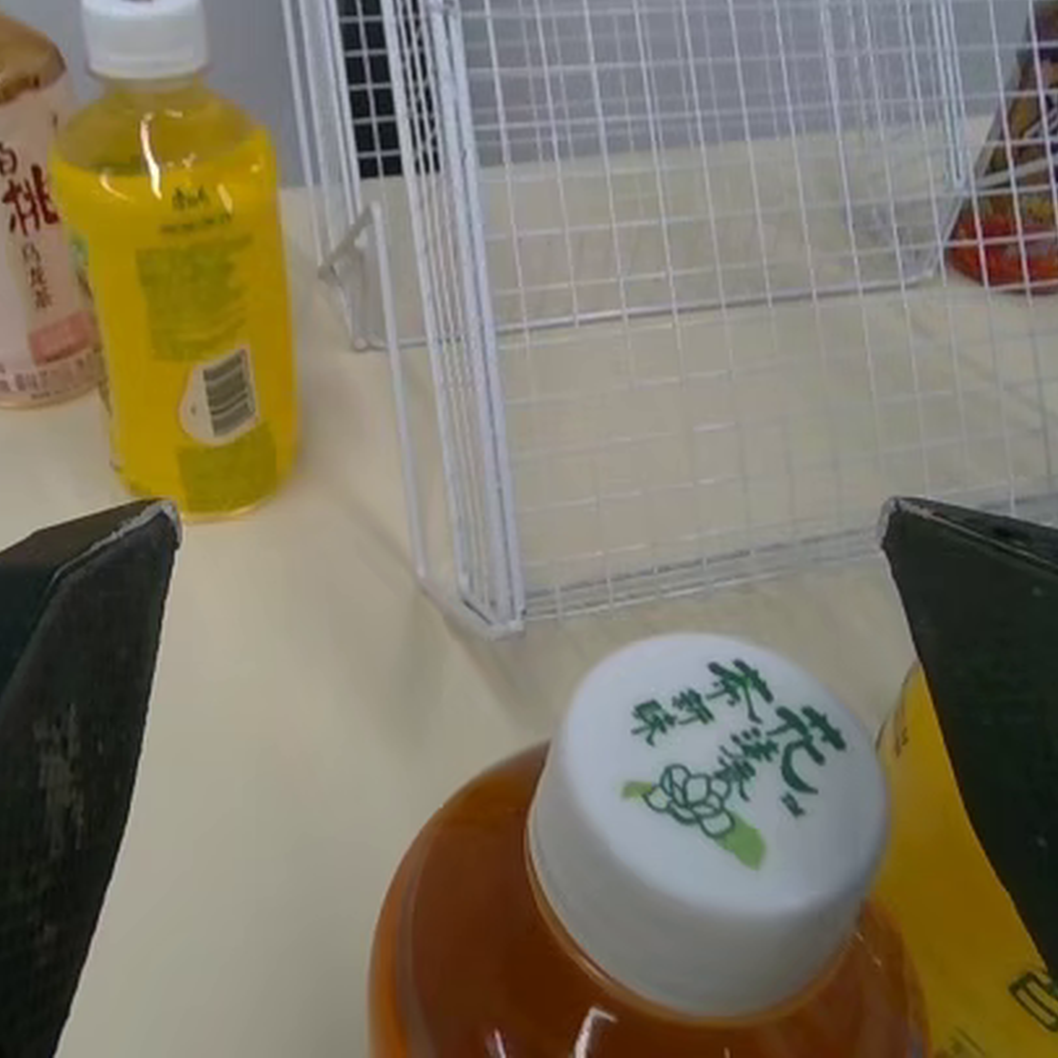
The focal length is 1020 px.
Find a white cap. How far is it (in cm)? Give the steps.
Location: (712, 798)
Endpoints: (639, 994), (775, 656)
Span in the image = sqrt((775 - 639)^2 + (994 - 656)^2) = 364 px
Physical span ≈ 3.2 cm
Distance = focal length * physical span / span in the image = 1020 * 3.2 / 364 = 9.0 cm
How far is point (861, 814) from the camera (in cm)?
8.4
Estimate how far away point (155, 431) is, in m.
0.30
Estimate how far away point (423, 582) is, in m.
0.31
